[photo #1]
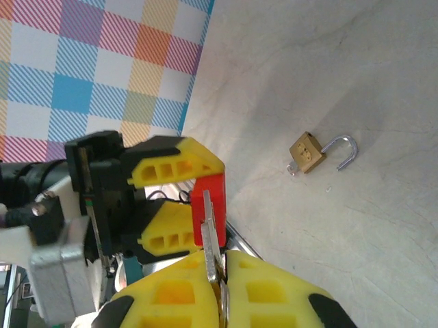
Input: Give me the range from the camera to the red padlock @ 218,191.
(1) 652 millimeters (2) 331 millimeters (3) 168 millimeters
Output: 3
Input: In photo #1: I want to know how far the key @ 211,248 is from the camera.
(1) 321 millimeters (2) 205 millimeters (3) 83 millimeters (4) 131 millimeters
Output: 3
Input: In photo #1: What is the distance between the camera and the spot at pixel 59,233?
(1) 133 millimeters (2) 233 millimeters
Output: 1
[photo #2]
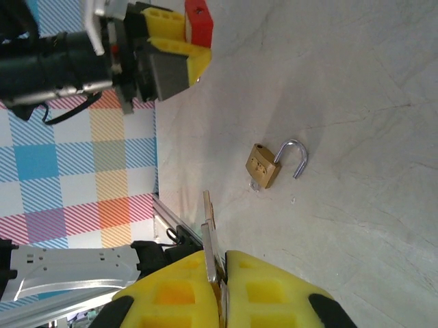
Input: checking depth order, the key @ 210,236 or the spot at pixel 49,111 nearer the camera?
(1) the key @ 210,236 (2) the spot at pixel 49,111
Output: 1
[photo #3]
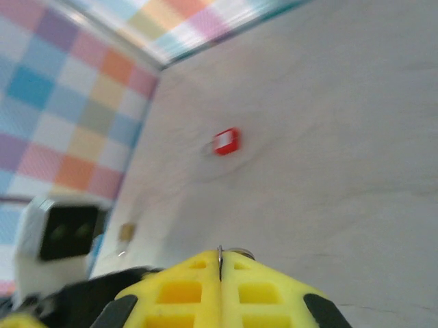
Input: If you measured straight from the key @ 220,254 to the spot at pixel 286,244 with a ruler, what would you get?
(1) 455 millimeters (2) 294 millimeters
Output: 2
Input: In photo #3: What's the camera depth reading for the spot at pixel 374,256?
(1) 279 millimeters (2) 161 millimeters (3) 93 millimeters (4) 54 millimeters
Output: 1
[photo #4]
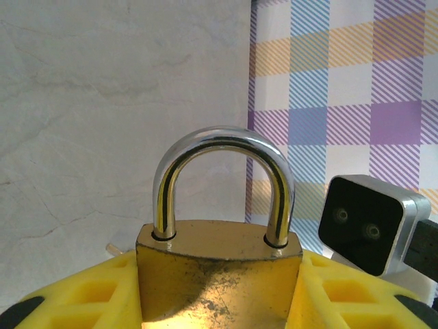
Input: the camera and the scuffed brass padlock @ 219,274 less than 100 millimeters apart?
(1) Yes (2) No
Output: 1
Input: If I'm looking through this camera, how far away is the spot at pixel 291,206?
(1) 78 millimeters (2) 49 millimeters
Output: 1
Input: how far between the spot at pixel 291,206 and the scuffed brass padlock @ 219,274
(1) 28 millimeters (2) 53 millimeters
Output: 1
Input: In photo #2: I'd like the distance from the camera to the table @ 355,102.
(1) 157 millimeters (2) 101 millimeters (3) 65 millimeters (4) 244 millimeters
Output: 4
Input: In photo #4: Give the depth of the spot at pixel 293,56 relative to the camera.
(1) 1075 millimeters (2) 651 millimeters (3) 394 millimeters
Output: 2
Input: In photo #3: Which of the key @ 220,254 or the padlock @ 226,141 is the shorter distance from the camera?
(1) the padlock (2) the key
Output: 2
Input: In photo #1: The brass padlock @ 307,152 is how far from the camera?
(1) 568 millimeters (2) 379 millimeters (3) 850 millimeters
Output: 2
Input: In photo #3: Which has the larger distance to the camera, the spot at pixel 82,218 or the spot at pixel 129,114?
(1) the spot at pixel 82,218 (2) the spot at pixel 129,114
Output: 2
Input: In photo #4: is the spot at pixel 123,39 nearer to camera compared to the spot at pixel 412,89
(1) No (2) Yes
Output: 2
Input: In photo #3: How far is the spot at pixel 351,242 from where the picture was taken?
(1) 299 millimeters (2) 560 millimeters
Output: 1
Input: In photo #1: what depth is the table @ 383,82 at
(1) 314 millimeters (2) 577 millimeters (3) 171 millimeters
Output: 1
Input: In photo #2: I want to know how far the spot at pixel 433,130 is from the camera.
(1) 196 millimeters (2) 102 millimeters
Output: 1
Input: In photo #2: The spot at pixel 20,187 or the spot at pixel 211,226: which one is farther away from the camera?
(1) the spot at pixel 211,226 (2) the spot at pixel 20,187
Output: 2
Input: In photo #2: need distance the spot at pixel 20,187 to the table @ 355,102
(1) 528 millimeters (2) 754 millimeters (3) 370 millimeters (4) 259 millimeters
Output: 2
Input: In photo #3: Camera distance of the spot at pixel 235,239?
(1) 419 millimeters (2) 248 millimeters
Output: 1
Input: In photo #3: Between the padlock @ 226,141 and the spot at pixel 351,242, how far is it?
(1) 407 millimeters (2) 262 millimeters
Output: 2
